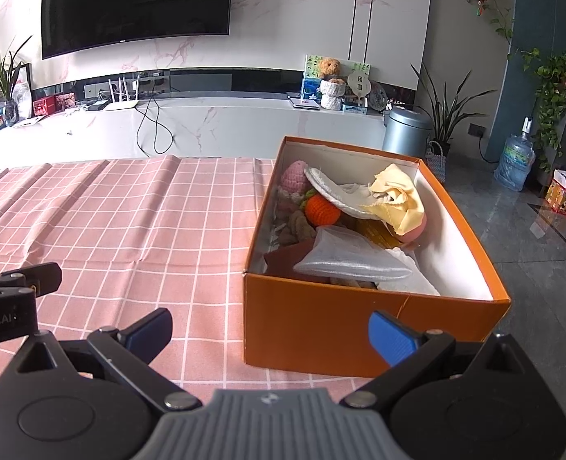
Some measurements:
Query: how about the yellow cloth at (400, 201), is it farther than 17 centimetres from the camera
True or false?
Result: True
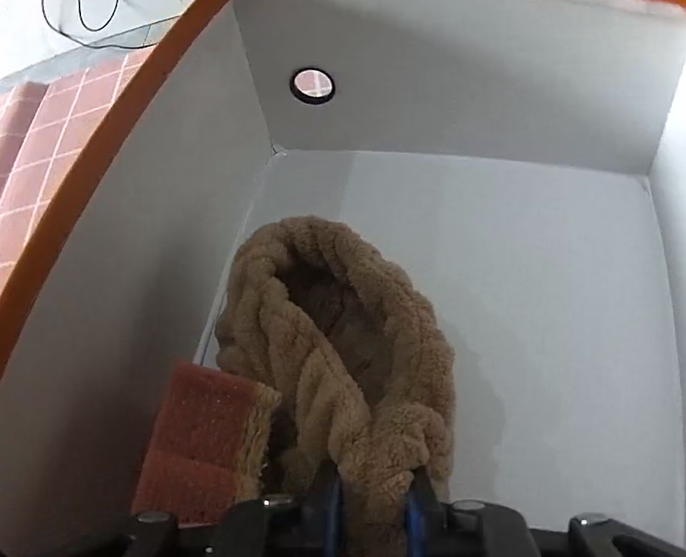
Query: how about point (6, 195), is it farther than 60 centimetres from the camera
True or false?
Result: False
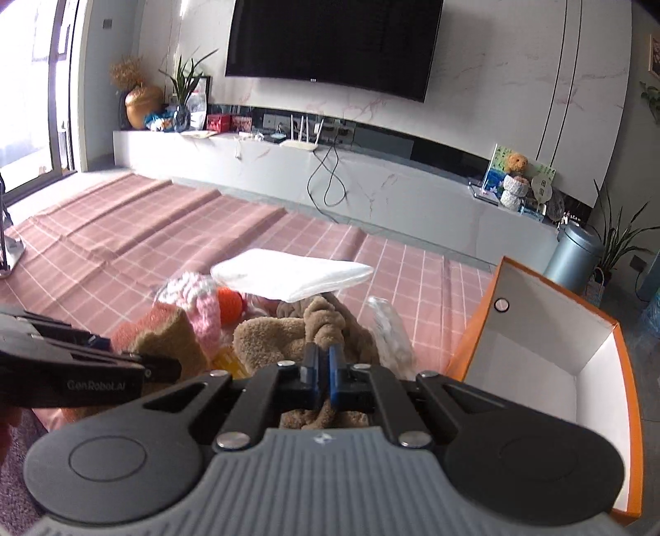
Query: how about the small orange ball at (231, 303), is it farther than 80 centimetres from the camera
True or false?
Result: False
